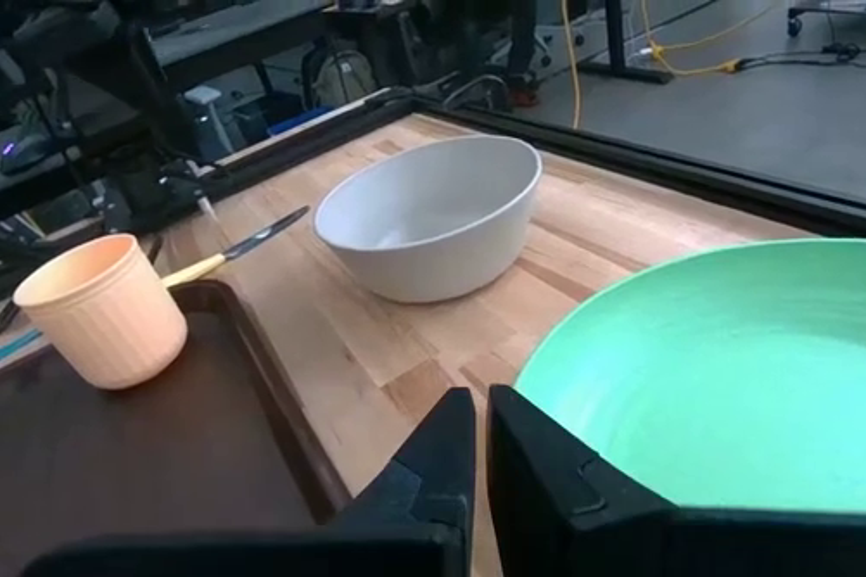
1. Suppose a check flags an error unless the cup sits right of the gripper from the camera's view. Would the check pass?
no
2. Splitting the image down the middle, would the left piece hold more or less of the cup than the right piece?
more
